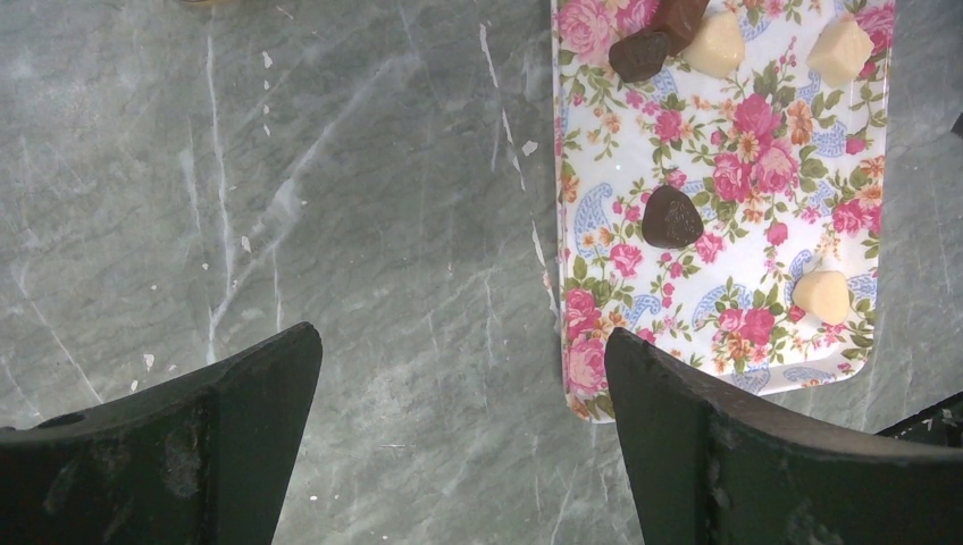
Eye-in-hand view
What's the distance between the gripper's fingertips and the chocolate at 673,227?
1. 28.3 centimeters 2. 16.0 centimeters

2. 16.0 centimeters

The floral tray at 763,141 left of the gripper?
1. Yes 2. No

2. No

Depth estimate for the floral tray at 763,141, please.
1. 28.4 centimeters 2. 7.3 centimeters 3. 14.4 centimeters

1. 28.4 centimeters

